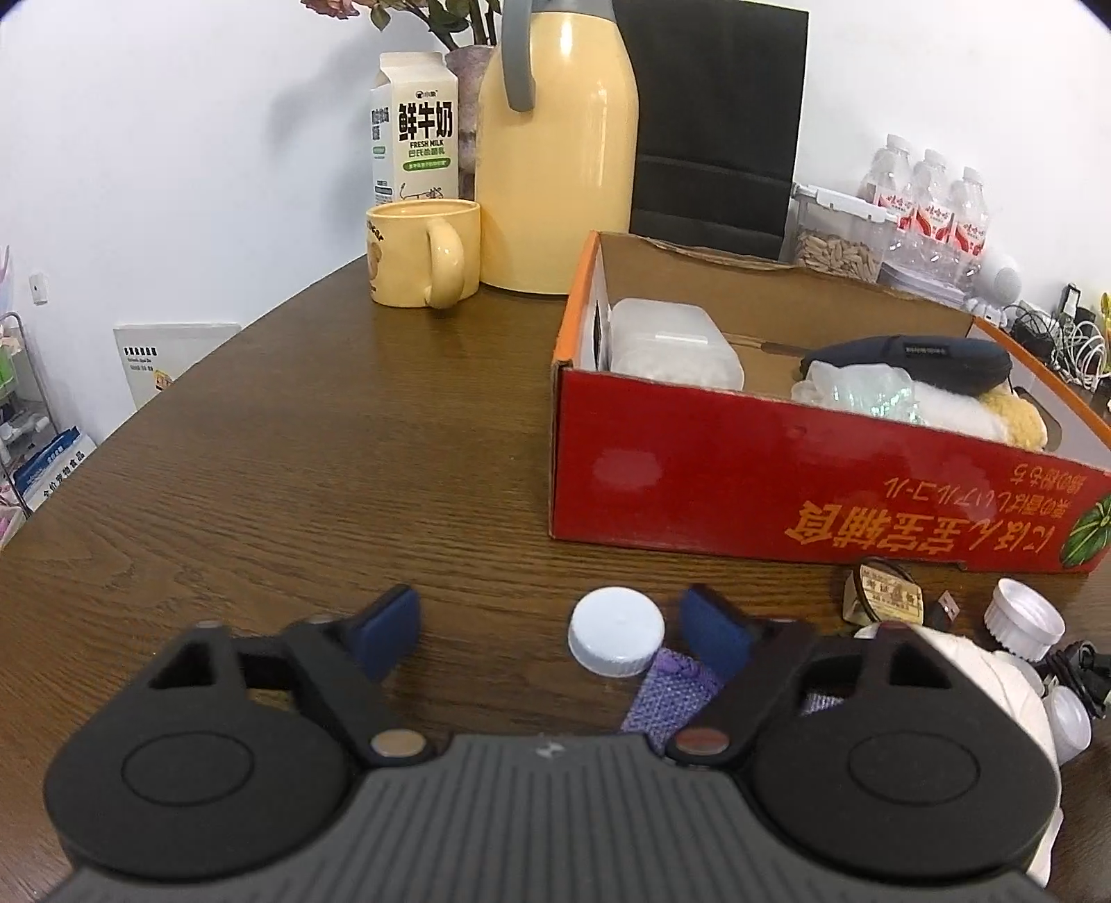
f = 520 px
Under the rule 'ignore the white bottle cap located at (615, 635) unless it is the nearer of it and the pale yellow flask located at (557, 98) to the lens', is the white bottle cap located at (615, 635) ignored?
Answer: no
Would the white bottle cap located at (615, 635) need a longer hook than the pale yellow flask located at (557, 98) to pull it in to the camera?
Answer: no
